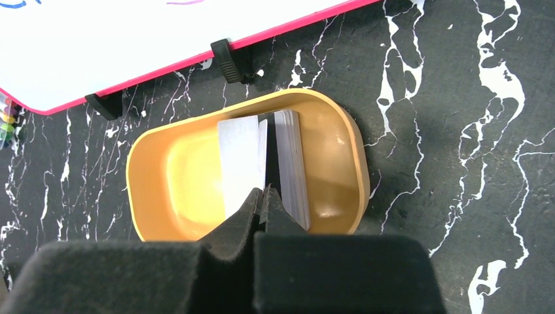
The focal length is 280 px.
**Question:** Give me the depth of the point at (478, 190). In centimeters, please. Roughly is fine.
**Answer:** 17cm

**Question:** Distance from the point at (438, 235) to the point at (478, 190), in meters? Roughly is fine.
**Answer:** 0.04m

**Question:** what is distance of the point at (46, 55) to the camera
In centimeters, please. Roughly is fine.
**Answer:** 24cm

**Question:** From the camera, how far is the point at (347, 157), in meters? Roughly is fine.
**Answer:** 0.19m

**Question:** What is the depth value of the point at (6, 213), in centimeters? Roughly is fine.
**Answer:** 42cm

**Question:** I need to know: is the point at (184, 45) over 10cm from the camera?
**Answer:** yes

